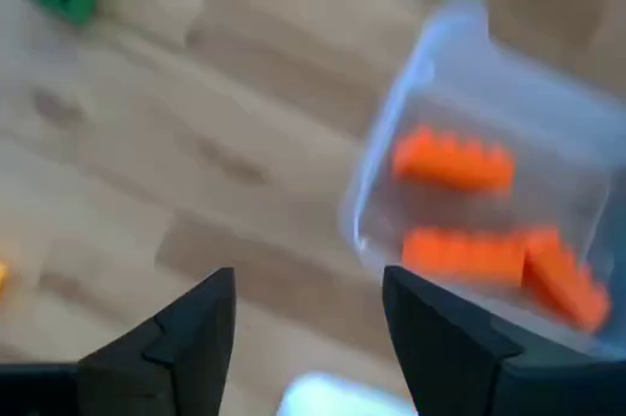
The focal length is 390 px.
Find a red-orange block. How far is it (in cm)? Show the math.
Location: (469, 166)
Opposite edges: (396, 147), (514, 173)
Size in pixels = √((514 - 396)² + (173 - 147)²) = 121 px
Actual size ≈ 7.3 cm
Distance = focal length × actual size / size in pixels = 390 × 7.3 / 121 = 23.5 cm
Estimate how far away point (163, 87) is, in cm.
26.0
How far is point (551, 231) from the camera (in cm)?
27.5
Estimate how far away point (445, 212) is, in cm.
27.2
